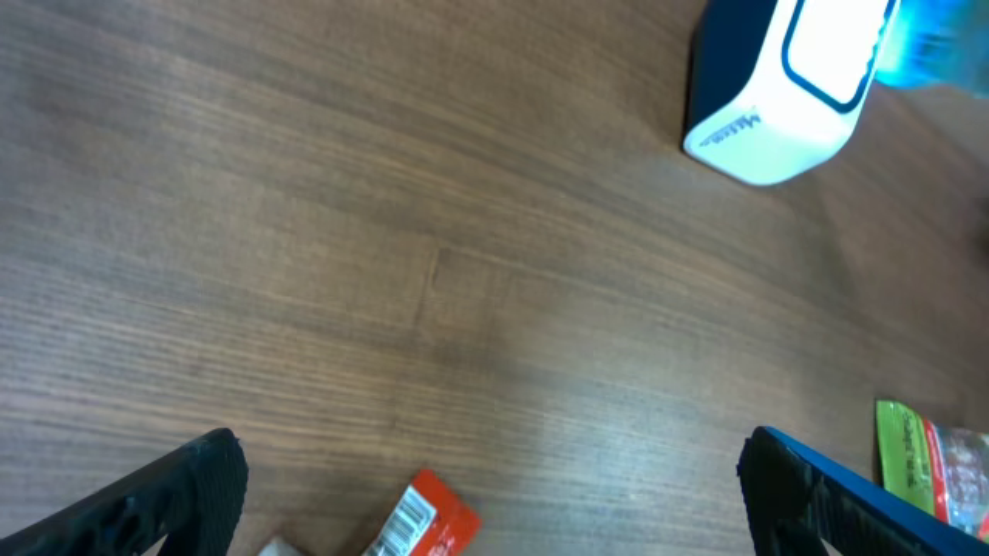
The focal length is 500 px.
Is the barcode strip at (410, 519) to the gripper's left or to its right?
left
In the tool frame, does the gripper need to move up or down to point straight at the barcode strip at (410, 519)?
down
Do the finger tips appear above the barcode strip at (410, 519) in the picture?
yes
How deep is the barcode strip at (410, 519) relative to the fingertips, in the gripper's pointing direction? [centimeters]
6.3
